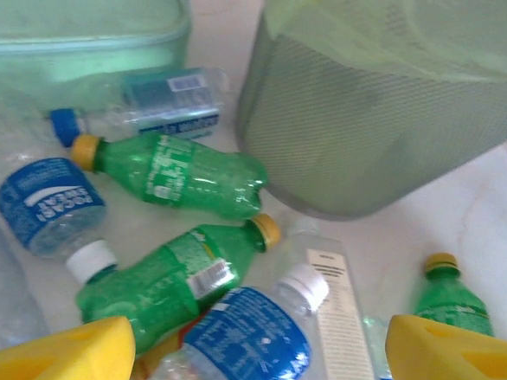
Tap the white label at x=336, y=320 on its right side, camera view. Does the white label at x=336, y=320 end up closer or farther, relative to the blue label at x=250, y=346? -> Closer
Cropping steadily from the left border, which object starts losing pixels first: the blue label at x=250, y=346 or the white label at x=336, y=320? -> The blue label
